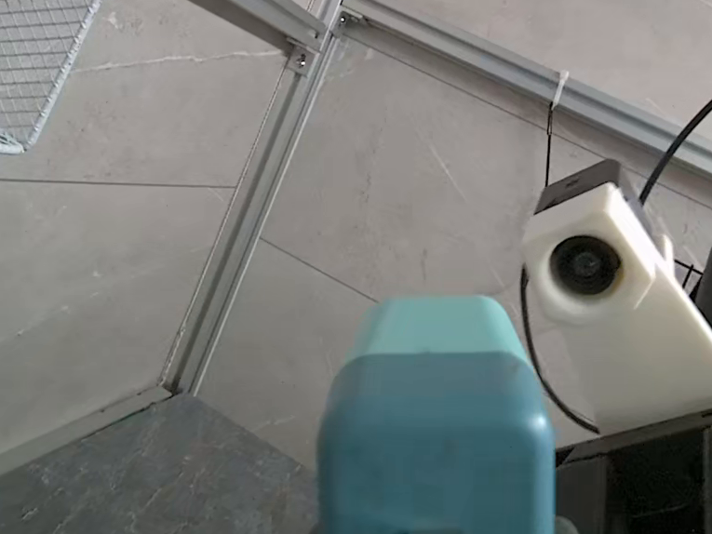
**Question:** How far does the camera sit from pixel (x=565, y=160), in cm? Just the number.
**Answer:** 65.7

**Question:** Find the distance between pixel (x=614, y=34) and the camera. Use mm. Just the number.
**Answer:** 627

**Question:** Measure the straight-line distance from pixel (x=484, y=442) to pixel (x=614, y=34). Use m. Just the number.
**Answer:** 0.669

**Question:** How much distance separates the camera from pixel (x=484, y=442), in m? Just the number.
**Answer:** 0.069

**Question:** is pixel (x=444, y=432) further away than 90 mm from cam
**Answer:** No.

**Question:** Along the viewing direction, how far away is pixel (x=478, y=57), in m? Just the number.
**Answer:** 0.655

